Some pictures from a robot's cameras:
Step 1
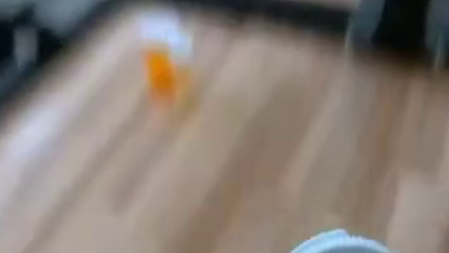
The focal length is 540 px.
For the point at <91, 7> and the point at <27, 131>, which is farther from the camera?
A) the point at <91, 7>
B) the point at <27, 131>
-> A
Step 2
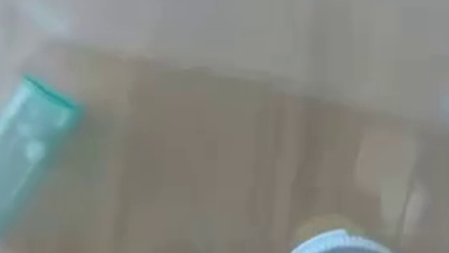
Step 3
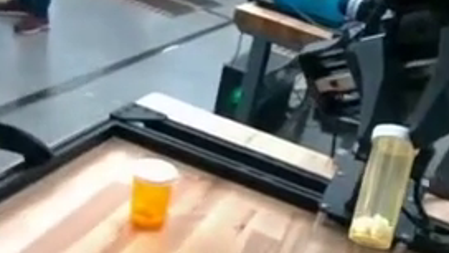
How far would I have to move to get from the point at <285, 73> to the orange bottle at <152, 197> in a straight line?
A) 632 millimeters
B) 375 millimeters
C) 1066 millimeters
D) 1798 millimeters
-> D
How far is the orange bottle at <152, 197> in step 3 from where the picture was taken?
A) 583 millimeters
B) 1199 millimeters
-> A
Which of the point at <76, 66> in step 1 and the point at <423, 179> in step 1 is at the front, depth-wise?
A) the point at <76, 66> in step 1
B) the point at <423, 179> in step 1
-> B
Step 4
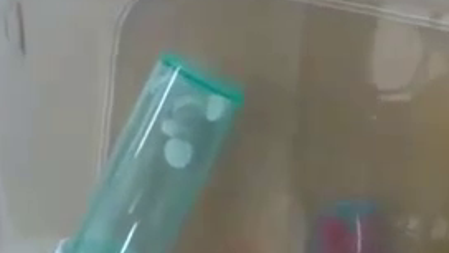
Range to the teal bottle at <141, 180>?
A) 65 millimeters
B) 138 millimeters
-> B
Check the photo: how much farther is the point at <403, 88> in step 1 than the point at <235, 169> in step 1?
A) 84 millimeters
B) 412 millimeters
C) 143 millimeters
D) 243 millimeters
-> A
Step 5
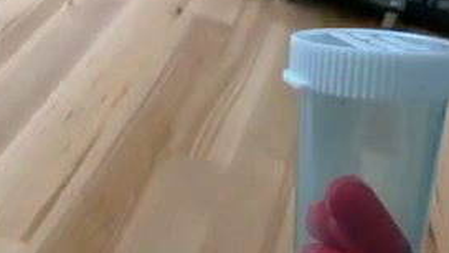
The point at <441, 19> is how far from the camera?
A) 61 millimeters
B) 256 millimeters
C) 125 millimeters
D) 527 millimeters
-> D
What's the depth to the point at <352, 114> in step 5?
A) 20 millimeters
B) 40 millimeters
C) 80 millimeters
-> C
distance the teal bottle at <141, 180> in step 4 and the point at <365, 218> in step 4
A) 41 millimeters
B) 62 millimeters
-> B
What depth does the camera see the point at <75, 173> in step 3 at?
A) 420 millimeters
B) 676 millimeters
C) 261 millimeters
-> B
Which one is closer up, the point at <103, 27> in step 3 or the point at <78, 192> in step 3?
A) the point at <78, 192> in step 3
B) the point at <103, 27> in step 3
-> A
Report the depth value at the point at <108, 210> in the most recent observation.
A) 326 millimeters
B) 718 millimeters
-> A
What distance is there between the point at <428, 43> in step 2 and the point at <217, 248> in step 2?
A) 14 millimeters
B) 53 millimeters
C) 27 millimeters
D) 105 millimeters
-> D
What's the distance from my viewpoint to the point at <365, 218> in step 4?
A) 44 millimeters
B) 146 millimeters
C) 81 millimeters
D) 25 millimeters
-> B
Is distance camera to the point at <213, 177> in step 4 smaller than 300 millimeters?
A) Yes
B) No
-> A
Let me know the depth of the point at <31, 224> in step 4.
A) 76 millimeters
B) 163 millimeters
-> B
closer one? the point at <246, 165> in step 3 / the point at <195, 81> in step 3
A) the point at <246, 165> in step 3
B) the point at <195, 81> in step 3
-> A
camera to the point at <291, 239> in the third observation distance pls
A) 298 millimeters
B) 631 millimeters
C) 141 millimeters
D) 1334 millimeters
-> B
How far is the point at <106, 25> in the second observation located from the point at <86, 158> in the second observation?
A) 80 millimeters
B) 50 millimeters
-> B
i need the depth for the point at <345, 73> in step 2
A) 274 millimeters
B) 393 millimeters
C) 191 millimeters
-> C
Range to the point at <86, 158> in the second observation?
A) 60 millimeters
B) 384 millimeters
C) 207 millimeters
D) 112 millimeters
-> C
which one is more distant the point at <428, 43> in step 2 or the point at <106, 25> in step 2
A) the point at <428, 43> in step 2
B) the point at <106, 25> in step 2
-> B
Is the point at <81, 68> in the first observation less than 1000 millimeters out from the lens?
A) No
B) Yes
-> B
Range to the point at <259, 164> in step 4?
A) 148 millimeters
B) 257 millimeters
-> A
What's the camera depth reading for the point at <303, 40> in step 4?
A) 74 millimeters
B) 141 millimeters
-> B
